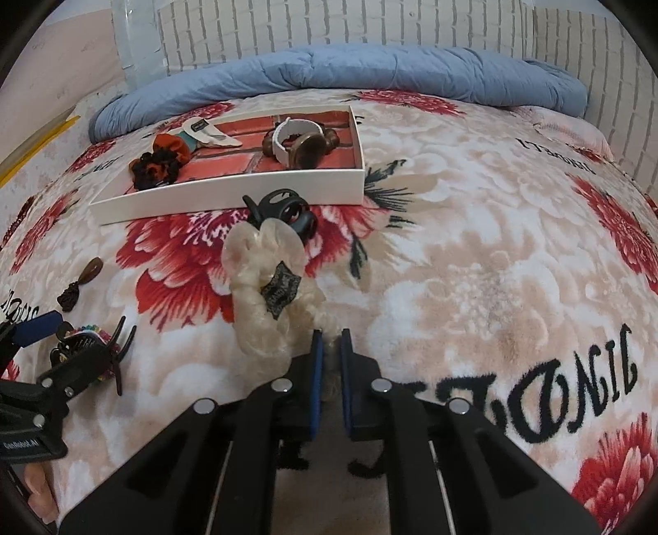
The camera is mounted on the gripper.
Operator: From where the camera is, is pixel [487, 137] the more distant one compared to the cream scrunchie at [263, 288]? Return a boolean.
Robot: True
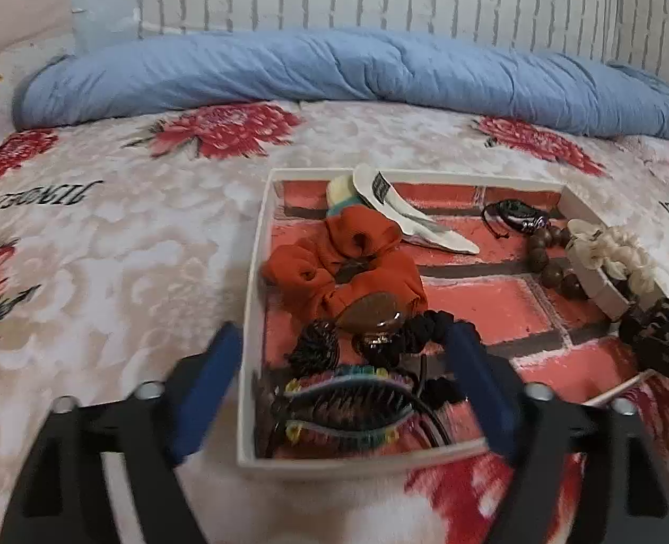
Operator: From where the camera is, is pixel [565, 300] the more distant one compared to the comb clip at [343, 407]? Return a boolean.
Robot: True
